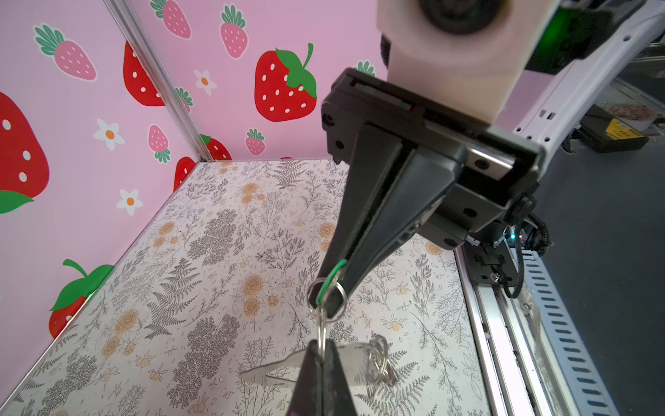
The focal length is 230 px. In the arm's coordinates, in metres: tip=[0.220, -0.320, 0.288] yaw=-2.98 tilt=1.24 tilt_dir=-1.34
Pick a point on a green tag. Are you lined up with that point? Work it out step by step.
Green tag: pixel (328, 282)
Spot straight below the gripper: below the picture
Gap right in the picture: about 0.006 m
Gap up in the picture: about 0.021 m
Picture right, in the arm's axes = (cos(yaw), sin(yaw)) = (cos(-2.98), sin(-2.98)) = (-0.987, -0.161)
Picture up, in the arm's axes = (-sin(yaw), cos(yaw)) = (0.161, -0.987)
Move = gap right * picture right + gap up * picture up = 0.006 * (-0.987, -0.161) + 0.021 * (0.161, -0.987) = (-0.003, -0.022) m
Goal = tip + move = (0.220, -0.320) + (-0.003, -0.022) = (0.217, -0.342) m
Length of the move = sqrt((-0.003)^2 + (-0.022)^2) = 0.022 m
Lined up (within 0.02 m)? 0.022 >= 0.02, so no
